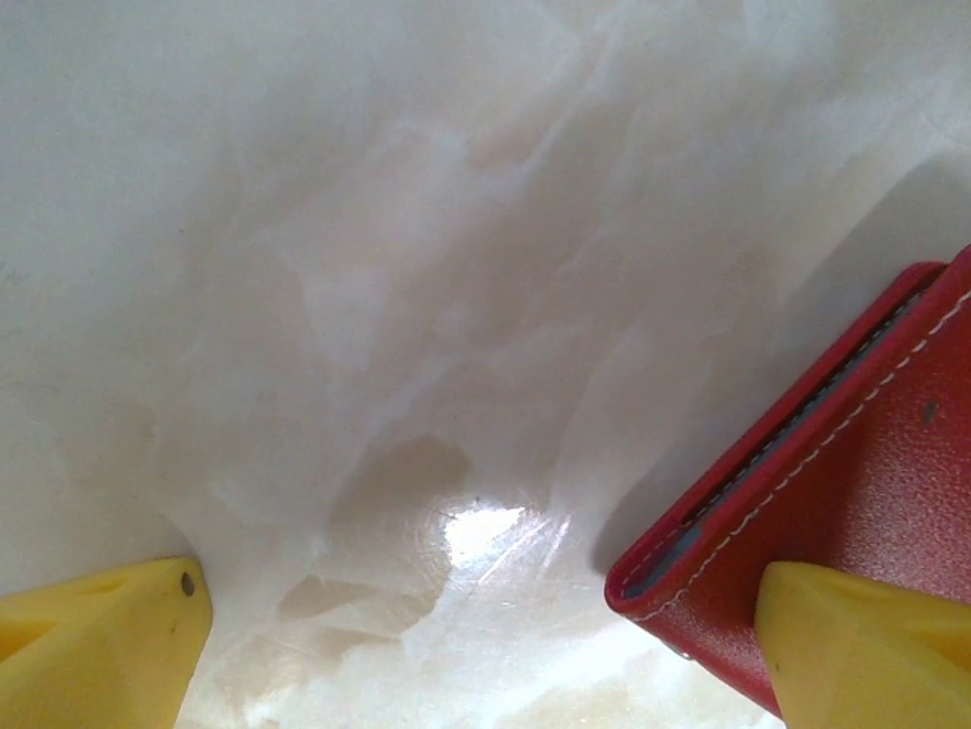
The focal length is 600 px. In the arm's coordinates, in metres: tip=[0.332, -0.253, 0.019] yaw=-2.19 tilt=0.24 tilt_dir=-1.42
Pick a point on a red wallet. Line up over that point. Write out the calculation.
Red wallet: at (847, 479)
Where the gripper would land: (474, 566)
Gap right in the picture ~ 0.052 m
Gap up in the picture ~ 0.020 m
Picture right, in the arm's axes = (cos(yaw), sin(yaw)) = (cos(-2.19), sin(-2.19)) = (-0.580, -0.814)
Picture up, in the arm's axes = (-sin(yaw), cos(yaw)) = (0.814, -0.580)
Move = gap right * picture right + gap up * picture up = 0.052 * (-0.580, -0.814) + 0.020 * (0.814, -0.580) = (-0.014, -0.054) m
Target = tip + move = (0.332, -0.253) + (-0.014, -0.054) = (0.318, -0.307) m
Distance to move = sqrt((-0.014)**2 + (-0.054)**2) = 0.056 m
Lined up already (within 0.02 m)? 0.056 >= 0.02, so no
